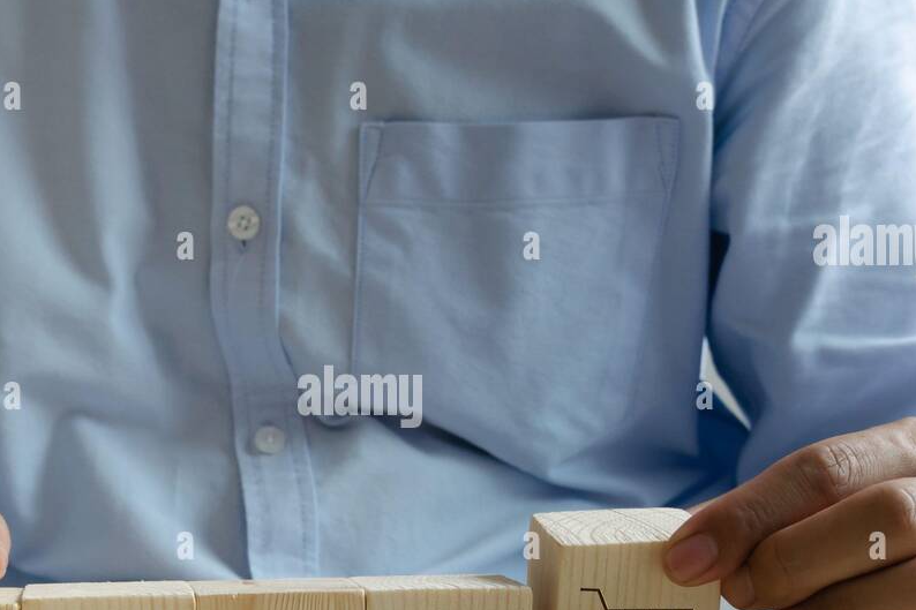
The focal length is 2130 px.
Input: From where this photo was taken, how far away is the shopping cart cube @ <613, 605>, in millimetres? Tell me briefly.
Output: The shopping cart cube @ <613, 605> lies at roughly 555 mm from the camera.
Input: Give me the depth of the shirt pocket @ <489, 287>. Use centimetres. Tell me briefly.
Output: The shirt pocket @ <489, 287> sits 74.1 cm from the camera.
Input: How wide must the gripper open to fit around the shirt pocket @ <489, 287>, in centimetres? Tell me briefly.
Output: The shirt pocket @ <489, 287> measures 11.7 cm across.
